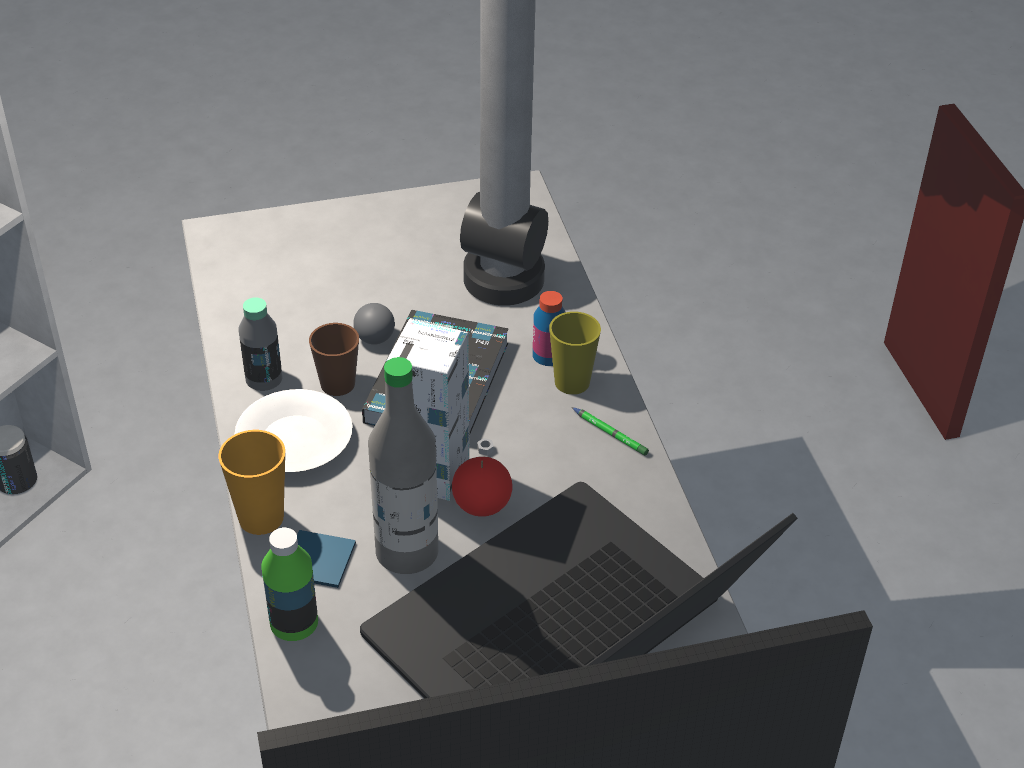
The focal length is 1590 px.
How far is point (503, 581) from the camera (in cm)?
186.6
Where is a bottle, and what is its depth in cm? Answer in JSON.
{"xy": [259, 346], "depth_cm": 205.8}
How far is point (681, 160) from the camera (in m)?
3.99
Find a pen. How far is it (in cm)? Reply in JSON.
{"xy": [611, 431], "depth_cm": 205.3}
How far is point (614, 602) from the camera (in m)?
1.84
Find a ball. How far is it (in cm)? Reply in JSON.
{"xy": [374, 323], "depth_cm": 214.2}
